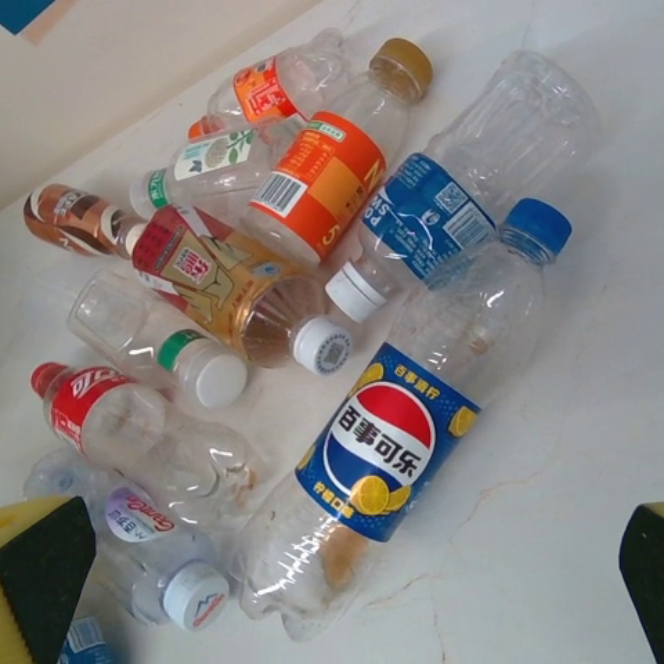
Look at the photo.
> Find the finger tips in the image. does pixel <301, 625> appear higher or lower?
Lower.
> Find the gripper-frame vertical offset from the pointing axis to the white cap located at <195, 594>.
Down 18.3 cm.
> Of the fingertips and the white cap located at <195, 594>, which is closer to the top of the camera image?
The fingertips.
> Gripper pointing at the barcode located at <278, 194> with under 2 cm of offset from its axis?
No.
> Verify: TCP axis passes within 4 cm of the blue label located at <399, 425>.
No.
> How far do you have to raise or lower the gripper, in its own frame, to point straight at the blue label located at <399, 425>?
Down 7.1 cm.
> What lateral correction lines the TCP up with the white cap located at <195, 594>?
Left 8.4 cm.
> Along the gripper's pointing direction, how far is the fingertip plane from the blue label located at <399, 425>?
Around 12.6 cm.
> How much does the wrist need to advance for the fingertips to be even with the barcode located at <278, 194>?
Around 25.6 cm.
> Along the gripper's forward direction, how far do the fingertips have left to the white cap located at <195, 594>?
Around 12.5 cm.
